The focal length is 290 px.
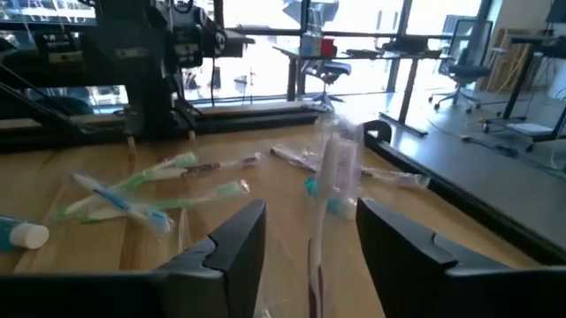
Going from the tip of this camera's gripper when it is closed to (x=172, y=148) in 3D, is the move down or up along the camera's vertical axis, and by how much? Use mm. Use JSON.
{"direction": "up", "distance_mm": 37}

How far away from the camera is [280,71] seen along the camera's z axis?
10.634 feet

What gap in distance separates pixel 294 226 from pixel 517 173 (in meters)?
2.72

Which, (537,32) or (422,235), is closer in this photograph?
(422,235)

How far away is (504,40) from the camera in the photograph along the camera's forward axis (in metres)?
3.88

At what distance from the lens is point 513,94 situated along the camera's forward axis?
3.23 m

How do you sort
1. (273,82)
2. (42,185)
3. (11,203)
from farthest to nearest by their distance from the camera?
1. (273,82)
2. (42,185)
3. (11,203)

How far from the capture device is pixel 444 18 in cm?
392.3

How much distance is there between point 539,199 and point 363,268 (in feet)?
7.91

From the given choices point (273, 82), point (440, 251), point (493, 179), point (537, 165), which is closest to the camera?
point (440, 251)

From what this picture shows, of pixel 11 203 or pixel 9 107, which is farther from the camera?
pixel 9 107

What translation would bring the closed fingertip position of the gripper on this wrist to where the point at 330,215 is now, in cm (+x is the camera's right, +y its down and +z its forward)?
(4.2, 5.3, 24.9)

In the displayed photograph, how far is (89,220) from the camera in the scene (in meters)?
0.33

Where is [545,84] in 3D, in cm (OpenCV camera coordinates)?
(308.6, -89.9, 340.0)

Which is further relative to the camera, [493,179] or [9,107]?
[493,179]

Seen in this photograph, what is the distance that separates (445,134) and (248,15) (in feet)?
8.36

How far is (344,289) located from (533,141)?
350.6 centimetres

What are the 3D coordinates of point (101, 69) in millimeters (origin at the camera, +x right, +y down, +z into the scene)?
(-243, -117, 368)

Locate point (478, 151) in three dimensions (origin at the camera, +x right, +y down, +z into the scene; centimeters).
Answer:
(179.0, -7.2, 267.7)

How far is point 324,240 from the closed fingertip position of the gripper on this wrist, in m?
0.22

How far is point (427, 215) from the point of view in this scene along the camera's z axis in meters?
0.36

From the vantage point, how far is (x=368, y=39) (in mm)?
3583

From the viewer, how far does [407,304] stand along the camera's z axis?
2.79 inches

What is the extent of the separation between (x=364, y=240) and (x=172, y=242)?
26.4 cm

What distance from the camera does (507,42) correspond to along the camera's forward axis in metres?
3.86

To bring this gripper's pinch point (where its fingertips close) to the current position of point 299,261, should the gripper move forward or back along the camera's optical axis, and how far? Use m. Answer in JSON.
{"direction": "forward", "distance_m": 0.179}

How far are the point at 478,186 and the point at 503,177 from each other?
1.100 feet
